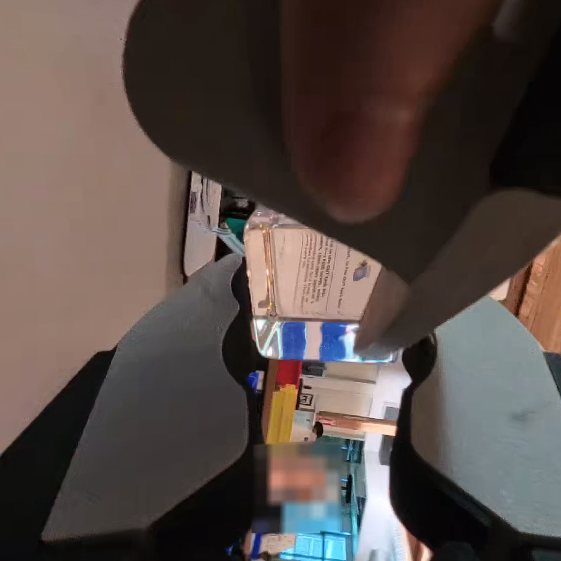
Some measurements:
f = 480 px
The spot at pixel (125, 445) has a depth from the camera of eight centimetres.
The depth of the spot at pixel (340, 143) is five centimetres.
In this photo, of the spot at pixel (319, 345) and the spot at pixel (131, 249), the more distant one is the spot at pixel (131, 249).
Of the spot at pixel (175, 447) and the spot at pixel (442, 111), the camera is farther from the spot at pixel (175, 447).
